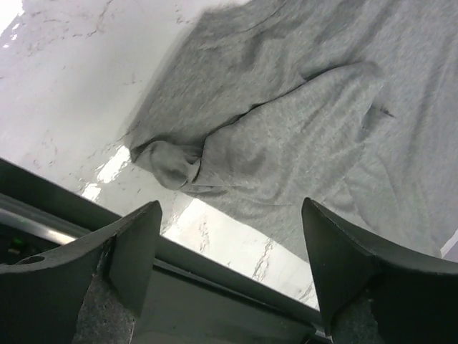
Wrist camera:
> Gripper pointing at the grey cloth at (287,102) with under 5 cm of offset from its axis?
No.
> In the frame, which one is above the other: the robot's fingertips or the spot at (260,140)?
The spot at (260,140).
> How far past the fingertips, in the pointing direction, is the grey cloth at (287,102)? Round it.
Approx. 15 cm.
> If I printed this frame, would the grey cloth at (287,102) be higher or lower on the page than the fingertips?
Higher.
